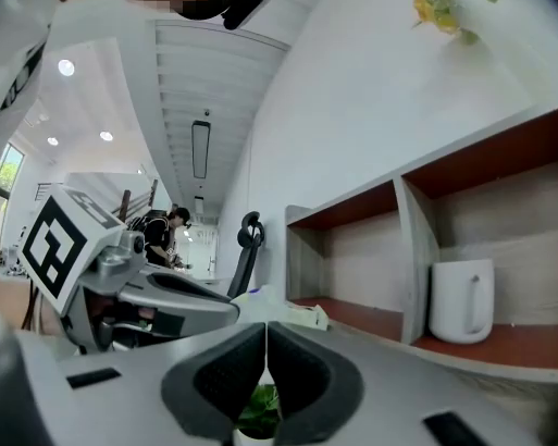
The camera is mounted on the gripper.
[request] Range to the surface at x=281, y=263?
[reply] Approx. 74.6 cm.
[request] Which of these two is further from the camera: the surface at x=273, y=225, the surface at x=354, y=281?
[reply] The surface at x=273, y=225.
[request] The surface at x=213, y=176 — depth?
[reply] Approx. 311.1 cm.
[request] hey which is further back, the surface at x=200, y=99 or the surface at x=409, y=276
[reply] The surface at x=200, y=99.
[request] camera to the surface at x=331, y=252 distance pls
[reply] Approx. 46.4 cm.
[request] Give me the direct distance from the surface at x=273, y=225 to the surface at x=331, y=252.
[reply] Approx. 46.8 cm.
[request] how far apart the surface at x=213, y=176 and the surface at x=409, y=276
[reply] Approx. 343.3 cm.
